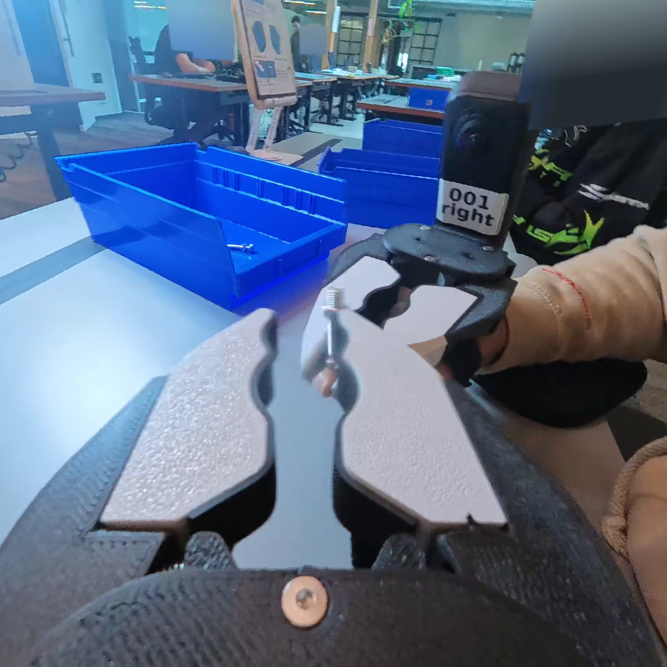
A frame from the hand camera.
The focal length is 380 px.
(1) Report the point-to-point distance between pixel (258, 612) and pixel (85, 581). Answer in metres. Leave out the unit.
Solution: 0.03
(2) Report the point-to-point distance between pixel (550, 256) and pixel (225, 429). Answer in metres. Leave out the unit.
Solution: 0.94
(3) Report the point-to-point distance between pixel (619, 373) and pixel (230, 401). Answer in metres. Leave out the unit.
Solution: 0.40
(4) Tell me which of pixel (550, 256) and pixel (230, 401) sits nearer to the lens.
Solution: pixel (230, 401)
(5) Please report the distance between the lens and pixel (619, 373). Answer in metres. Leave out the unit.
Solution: 0.37
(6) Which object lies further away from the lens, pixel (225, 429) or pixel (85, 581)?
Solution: pixel (225, 429)
